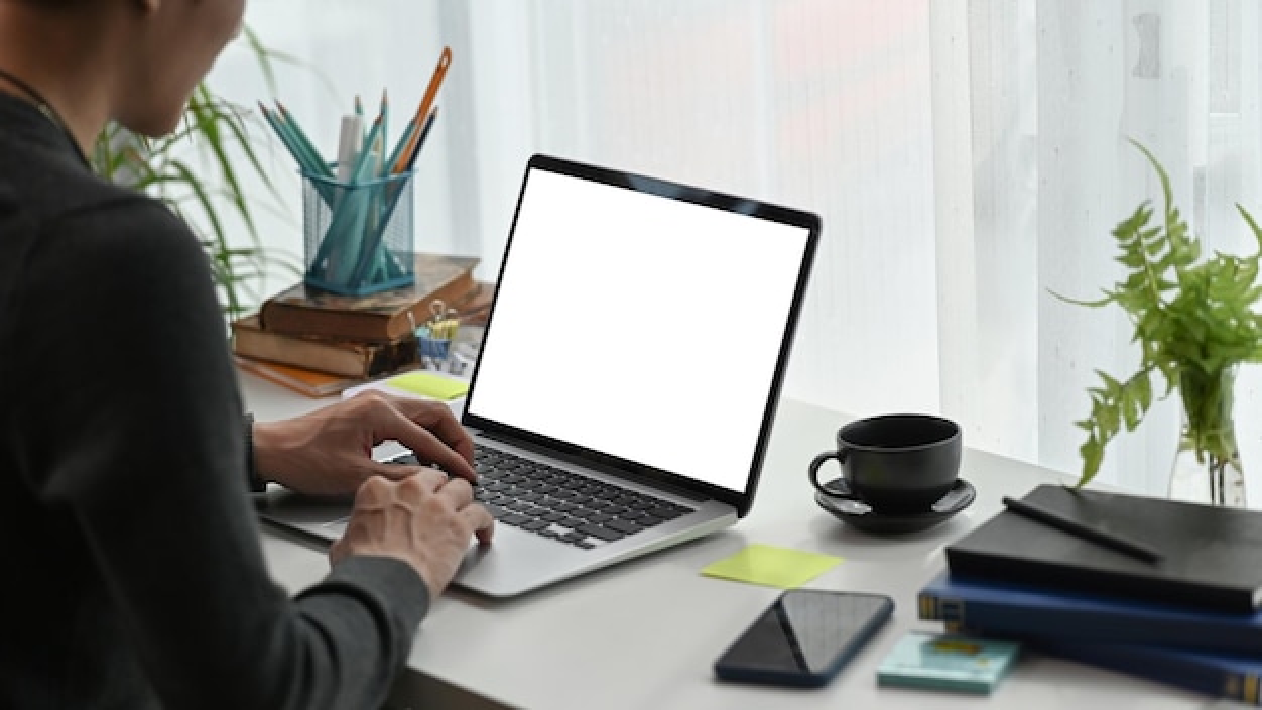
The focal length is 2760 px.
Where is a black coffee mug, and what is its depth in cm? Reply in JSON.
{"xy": [896, 460], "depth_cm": 192.7}
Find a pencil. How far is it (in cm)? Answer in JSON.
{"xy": [1081, 529], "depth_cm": 178.0}
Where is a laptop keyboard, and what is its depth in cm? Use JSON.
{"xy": [563, 501], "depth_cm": 201.3}
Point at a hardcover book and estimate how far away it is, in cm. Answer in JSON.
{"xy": [375, 305], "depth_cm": 244.2}
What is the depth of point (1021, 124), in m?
2.483
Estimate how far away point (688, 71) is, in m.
2.877
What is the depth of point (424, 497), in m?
1.902
